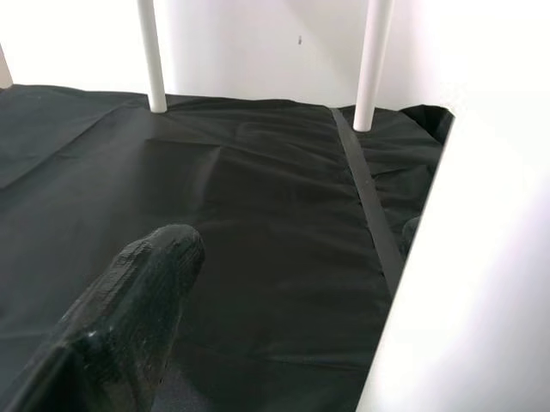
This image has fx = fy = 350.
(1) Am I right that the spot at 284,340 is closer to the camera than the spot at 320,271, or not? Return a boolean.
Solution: true
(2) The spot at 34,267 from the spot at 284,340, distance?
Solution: ~14.2 cm
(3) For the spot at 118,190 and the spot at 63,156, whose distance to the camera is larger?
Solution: the spot at 63,156
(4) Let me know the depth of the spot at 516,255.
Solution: ~4.0 cm
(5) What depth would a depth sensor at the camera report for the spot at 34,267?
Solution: ~18.8 cm
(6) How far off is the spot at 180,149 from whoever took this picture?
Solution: ~33.5 cm
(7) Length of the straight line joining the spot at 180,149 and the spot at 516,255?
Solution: ~32.3 cm
